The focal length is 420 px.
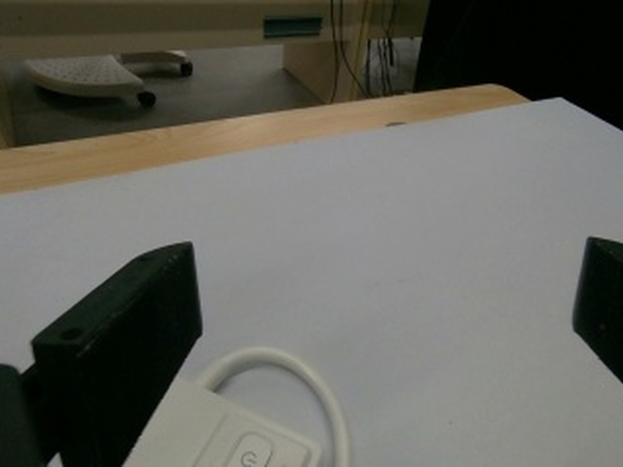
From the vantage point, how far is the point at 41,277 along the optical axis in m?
0.25

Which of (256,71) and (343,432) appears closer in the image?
(343,432)

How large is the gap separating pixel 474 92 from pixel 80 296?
0.54 metres

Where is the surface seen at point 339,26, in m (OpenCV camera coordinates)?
(0.102, -0.736, 1.492)

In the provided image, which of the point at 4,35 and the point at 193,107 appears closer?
the point at 4,35

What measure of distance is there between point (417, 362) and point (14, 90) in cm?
195.3

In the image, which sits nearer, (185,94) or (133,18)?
(133,18)

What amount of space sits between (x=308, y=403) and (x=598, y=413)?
15.2 cm

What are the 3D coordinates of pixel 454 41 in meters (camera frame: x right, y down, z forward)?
(0.499, -0.669, 1.434)

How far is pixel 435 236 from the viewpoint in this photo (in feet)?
1.00

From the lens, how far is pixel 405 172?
1.205 feet

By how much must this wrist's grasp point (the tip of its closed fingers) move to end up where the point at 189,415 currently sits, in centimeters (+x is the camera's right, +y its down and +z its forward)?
(-6.6, 6.5, 5.9)

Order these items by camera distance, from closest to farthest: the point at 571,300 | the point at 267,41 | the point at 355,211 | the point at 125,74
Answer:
1. the point at 571,300
2. the point at 355,211
3. the point at 267,41
4. the point at 125,74

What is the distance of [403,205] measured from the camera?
1.086 feet

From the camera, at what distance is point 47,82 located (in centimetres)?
157.3

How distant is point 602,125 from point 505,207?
0.27m

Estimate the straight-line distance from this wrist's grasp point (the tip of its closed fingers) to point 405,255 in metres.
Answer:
0.18

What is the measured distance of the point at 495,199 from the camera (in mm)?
349

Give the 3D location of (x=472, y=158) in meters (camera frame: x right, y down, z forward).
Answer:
(0.155, -0.072, 0.396)

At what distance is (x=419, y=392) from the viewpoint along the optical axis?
21.2cm

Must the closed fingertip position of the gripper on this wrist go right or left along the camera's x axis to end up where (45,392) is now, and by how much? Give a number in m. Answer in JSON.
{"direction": "left", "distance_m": 0.056}

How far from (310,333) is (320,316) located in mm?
14

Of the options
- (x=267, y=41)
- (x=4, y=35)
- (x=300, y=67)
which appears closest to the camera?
(x=4, y=35)

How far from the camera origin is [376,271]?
27.4cm

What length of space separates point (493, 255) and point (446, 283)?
5.2 cm

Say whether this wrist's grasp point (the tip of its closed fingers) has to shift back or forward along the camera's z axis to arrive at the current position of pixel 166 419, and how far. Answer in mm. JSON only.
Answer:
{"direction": "forward", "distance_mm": 57}

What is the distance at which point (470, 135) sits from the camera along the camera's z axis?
0.43 m
